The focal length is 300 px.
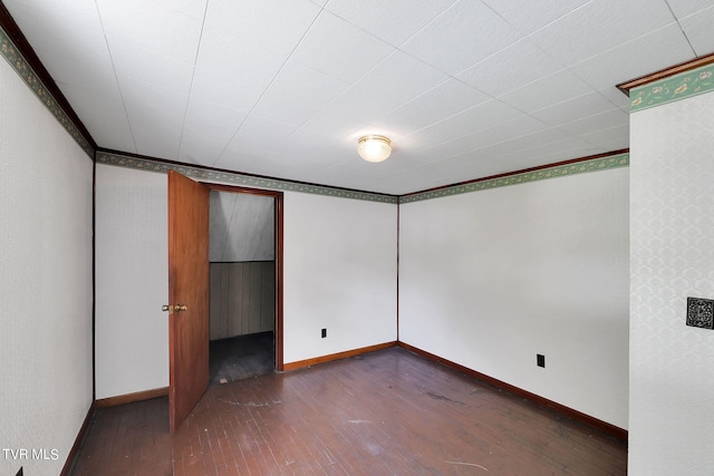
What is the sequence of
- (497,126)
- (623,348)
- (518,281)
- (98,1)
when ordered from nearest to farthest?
(98,1), (497,126), (623,348), (518,281)

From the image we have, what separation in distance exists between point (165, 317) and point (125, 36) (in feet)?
8.49

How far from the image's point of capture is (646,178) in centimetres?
145

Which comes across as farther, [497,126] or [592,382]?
[592,382]

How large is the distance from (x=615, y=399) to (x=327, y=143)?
10.2ft

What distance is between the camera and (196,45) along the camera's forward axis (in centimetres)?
121

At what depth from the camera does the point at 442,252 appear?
3891 millimetres

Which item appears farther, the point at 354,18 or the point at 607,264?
the point at 607,264

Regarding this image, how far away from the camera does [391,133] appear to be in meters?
2.12

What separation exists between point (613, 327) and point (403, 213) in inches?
109

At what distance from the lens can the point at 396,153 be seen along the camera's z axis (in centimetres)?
256

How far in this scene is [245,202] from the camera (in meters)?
4.00

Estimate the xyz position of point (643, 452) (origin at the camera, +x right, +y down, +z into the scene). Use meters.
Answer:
(1.37, 1.03, 1.43)

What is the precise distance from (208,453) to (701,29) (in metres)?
3.46

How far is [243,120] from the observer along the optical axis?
1.95 meters

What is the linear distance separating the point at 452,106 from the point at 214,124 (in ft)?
5.07

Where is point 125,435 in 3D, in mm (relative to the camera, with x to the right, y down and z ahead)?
(-1812, 1546, 2328)

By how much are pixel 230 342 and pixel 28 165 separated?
387 centimetres

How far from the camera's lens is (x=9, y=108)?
1.18 meters

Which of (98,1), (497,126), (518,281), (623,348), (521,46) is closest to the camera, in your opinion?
(98,1)

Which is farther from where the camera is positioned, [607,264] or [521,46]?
[607,264]

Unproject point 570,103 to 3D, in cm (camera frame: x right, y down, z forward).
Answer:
(119, -75, 166)

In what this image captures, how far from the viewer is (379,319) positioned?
4414mm
